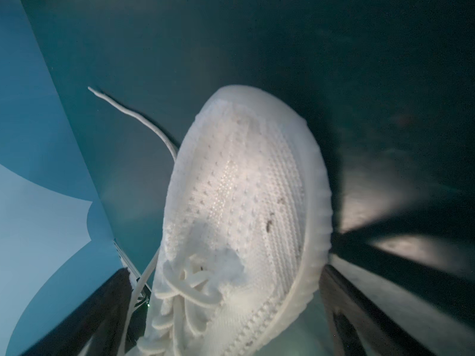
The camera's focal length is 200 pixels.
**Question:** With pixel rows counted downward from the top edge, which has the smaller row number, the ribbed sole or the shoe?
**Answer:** The ribbed sole

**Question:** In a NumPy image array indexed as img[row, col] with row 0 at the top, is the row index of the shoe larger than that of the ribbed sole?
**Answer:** Yes

